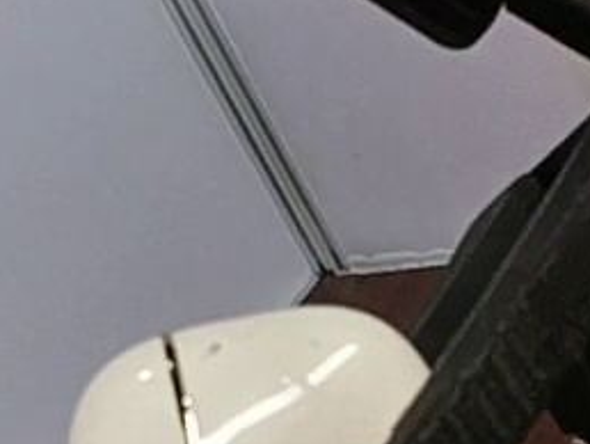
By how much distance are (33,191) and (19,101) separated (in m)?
0.084

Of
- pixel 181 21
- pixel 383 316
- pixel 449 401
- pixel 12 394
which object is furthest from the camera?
pixel 181 21

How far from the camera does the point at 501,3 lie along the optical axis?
0.115 metres

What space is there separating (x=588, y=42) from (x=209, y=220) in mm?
719

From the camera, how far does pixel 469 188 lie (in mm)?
781

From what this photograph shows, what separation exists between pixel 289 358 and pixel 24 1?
69.8 centimetres

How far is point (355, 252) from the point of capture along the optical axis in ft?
3.031

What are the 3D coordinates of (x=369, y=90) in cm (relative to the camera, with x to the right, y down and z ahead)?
(7.7, -13.5, 78.3)

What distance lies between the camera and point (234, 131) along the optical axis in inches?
34.32

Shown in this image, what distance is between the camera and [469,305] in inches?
4.47

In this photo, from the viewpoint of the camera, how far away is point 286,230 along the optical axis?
0.909m

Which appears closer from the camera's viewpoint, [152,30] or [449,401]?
[449,401]

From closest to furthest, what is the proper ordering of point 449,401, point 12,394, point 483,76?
point 449,401
point 12,394
point 483,76

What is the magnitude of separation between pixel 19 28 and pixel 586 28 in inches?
25.99

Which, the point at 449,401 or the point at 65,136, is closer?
the point at 449,401

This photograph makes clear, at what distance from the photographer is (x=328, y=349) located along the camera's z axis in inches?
3.16

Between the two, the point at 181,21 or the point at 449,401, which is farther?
the point at 181,21

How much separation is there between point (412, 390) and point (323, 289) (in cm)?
80.4

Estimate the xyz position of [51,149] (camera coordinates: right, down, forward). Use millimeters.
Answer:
(-227, -66, 693)

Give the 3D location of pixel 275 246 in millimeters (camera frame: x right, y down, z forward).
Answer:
(-22, 28, 888)

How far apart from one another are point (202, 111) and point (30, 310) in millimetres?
305

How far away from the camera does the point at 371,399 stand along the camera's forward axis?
3.04 inches

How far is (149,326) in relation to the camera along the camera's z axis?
742 millimetres
